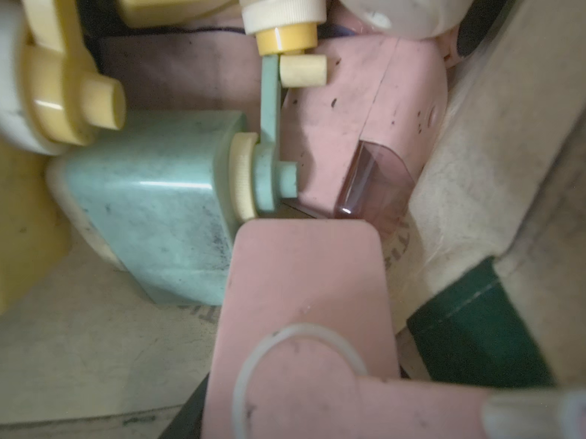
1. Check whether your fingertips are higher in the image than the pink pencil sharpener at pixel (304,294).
No.
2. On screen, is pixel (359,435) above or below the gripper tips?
Below.
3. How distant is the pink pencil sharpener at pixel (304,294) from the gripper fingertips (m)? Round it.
Approximately 0.04 m.
